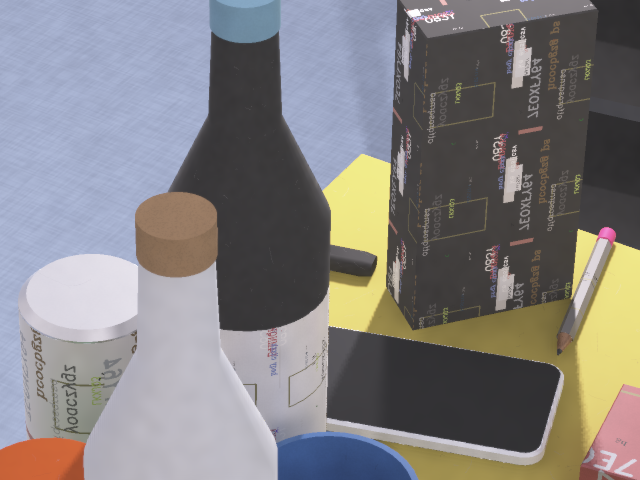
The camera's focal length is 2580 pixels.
Query: Would you say the phone at (440, 396) lies more than 1 m from where the camera is? Return JSON.
Result: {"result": true}
Query: Tell me the distance between the camera and the box at (487, 154). (in m) A rough figure will do. Return JSON.
Result: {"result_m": 1.3}
Query: Between the point at (402, 312) and the point at (301, 300), which is at greater depth? Return JSON.
Result: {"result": "point at (402, 312)"}
Query: Say the depth of the pencil at (585, 288). (in m) A rough figure will do. Return JSON.
Result: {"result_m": 1.4}
